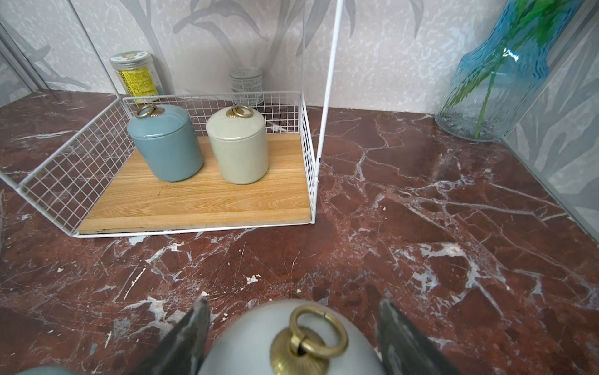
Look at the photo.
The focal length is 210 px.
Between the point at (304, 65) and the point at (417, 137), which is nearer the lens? The point at (417, 137)
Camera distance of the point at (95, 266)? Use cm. 24.2 cm
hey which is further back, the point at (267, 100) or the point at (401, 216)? The point at (267, 100)
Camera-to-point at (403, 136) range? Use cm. 41.3 cm
